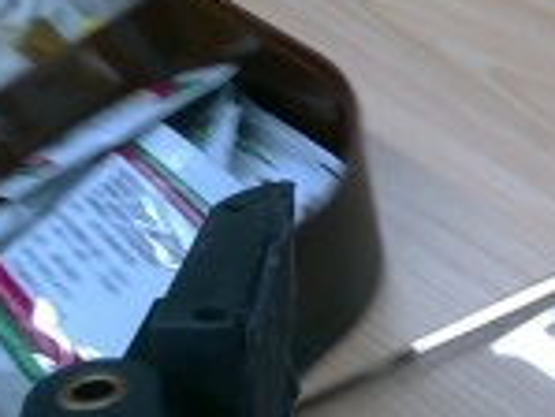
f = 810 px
**Question:** Depth to the point at x=545, y=113, please. Report lengths in inches.
**Answer:** 11.4 in

**Question:** depth from camera for the point at x=188, y=221
Report lengths in inches.
**Answer:** 8.8 in

**Question:** What's the depth of the point at x=411, y=370 in this frame in inches?
**Answer:** 9.4 in

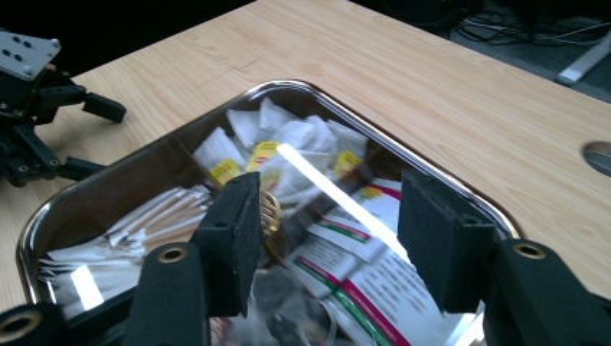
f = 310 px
**Question:** Depth to the point at x=561, y=247, please. Report lengths in inches.
**Answer:** 9.7 in

**Question:** depth from camera for the point at x=172, y=55
Report lengths in inches.
**Answer:** 18.0 in

**Question:** What's the depth of the point at x=536, y=231 in this frame in inches?
**Answer:** 10.1 in

